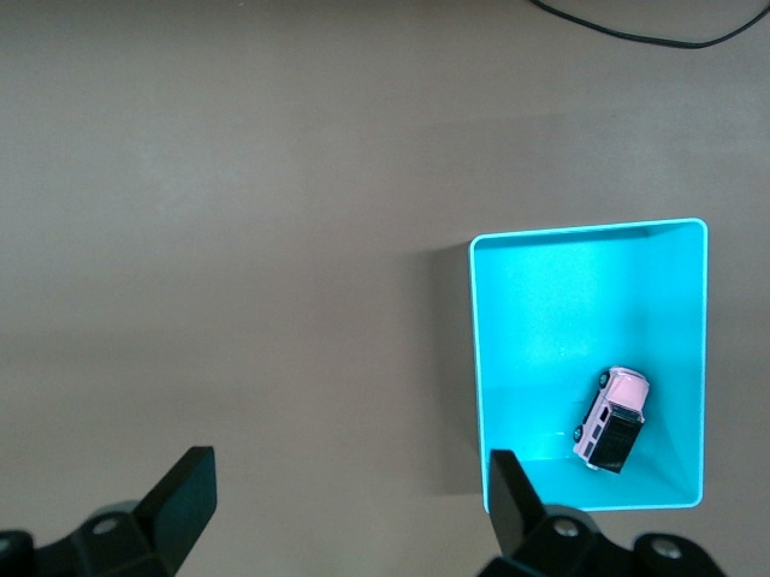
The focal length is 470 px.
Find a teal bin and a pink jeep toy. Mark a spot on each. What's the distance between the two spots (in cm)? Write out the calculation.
Teal bin: at (573, 303), depth: about 58.8 cm
Pink jeep toy: at (605, 438), depth: about 55.6 cm
Offset across the image: about 16.3 cm
Depth offset = 58.8 - 55.6 = 3.2 cm
Straight-line distance = sqrt(offset across the image^2 + depth offset^2) = sqrt(16.3^2 + 3.2^2) = 16.6 cm
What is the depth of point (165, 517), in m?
0.116
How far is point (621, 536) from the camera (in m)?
0.630
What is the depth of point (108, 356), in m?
0.625
